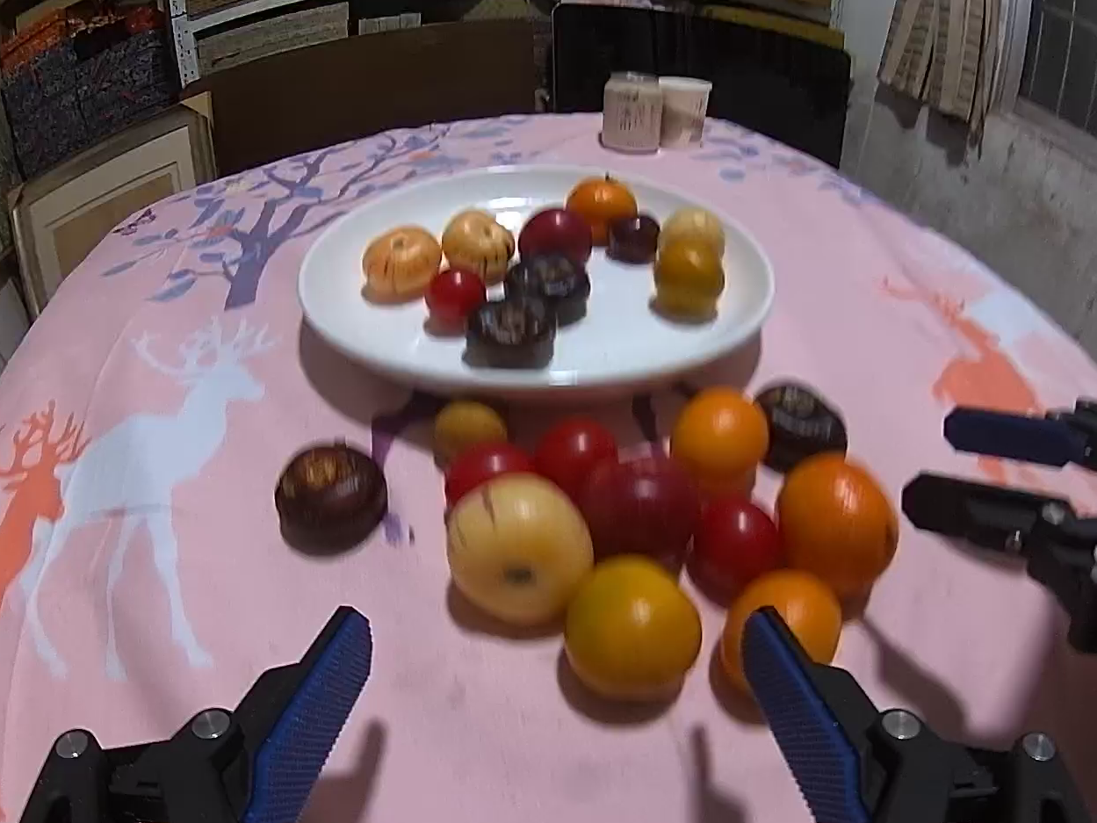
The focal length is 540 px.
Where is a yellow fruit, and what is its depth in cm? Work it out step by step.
Pixel: (633, 630)
Edge pixels: (595, 691), (668, 573)
Size in pixels = sqrt((668 - 595)**2 + (691 - 573)**2) = 139 px
Real size ~ 3.7 cm
Distance from the camera = focal length * real size / size in pixels = 540 * 3.7 / 139 = 14.4 cm
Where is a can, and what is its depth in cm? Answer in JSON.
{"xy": [633, 102], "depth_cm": 47.1}
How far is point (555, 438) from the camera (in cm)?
18.8
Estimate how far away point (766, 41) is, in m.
1.10
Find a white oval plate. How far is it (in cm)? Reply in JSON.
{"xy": [618, 348], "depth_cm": 25.0}
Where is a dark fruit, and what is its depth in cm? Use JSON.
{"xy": [331, 491], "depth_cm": 17.6}
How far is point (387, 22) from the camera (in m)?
0.95
